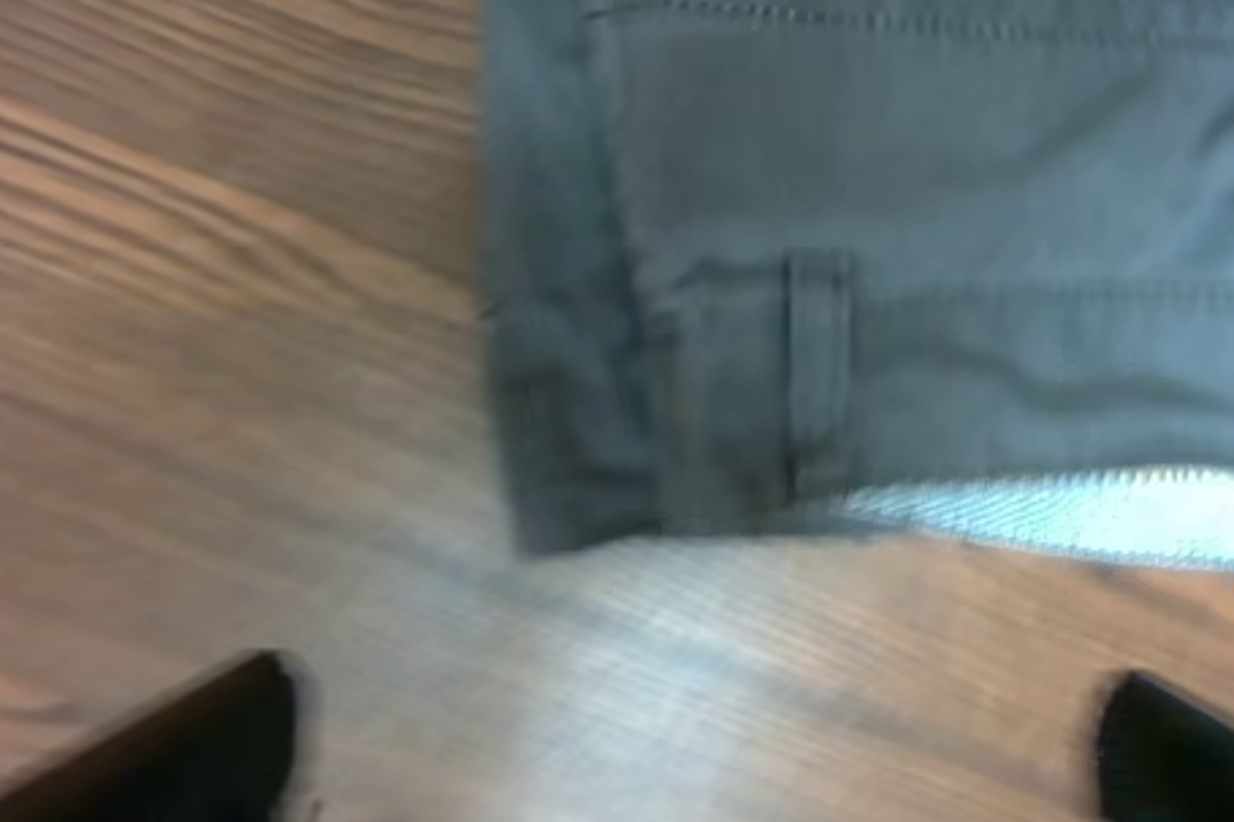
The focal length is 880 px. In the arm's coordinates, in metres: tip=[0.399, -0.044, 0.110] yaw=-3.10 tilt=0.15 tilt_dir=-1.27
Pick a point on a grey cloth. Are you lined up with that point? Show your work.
Grey cloth: at (1021, 188)
Where the gripper would land: (720, 381)
Offset right in the picture ≈ 0.065 m
Offset up in the picture ≈ 0.045 m
Picture right, in the arm's axes = (cos(yaw), sin(yaw)) = (cos(-3.10), sin(-3.10)) = (-0.999, -0.042)
Picture up, in the arm's axes = (-sin(yaw), cos(yaw)) = (0.042, -0.999)
Move = offset right · picture right + offset up · picture up = 0.065 · (-0.999, -0.042) + 0.045 · (0.042, -0.999) = (-0.063, -0.048) m
New position = tip + move = (0.399, -0.044) + (-0.063, -0.048) = (0.336, -0.092) m
Length of the move = √((-0.063)² + (-0.048)²) = 0.079 m
Lined up (within 0.02 m)? 0.079 ≥ 0.02, so no
